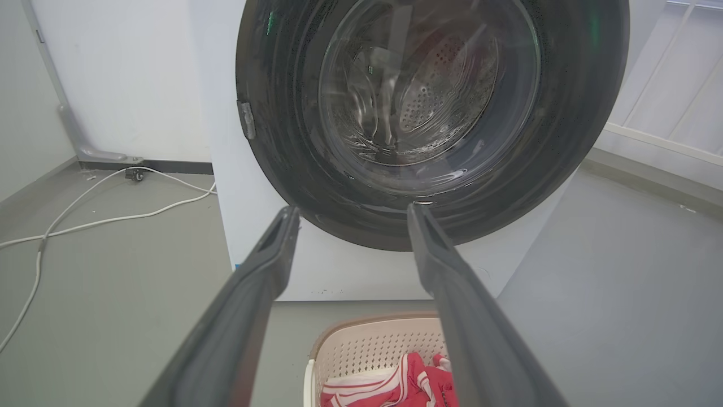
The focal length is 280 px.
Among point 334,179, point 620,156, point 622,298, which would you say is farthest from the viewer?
point 620,156

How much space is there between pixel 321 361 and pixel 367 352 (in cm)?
9.4

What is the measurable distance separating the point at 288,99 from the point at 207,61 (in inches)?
4.20

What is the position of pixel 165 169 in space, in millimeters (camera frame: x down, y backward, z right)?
(-104, -1097, -784)

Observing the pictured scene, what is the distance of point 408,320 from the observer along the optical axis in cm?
48.0

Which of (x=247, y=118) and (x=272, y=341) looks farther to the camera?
(x=272, y=341)

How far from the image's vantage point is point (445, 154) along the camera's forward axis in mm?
471

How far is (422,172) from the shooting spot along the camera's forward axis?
0.48m

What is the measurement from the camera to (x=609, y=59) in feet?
1.07

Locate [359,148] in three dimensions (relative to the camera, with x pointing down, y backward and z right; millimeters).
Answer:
(-76, -457, -2)

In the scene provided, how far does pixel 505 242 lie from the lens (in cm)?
57.2

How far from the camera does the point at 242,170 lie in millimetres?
427

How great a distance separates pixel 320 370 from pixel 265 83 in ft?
1.41

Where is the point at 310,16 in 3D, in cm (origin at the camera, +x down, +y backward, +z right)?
(-20.1, -30.8, -5.7)

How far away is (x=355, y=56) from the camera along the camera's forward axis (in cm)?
37.4

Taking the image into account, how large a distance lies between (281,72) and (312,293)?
46.3 centimetres

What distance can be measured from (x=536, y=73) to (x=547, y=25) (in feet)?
0.20

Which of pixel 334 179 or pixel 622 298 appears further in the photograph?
pixel 622 298

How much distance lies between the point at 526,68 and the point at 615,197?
3.887 feet

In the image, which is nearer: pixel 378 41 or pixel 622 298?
pixel 378 41

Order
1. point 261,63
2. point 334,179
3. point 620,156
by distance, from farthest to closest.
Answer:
point 620,156
point 334,179
point 261,63

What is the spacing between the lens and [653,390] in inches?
20.08

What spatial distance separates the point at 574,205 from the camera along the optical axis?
1.08 m
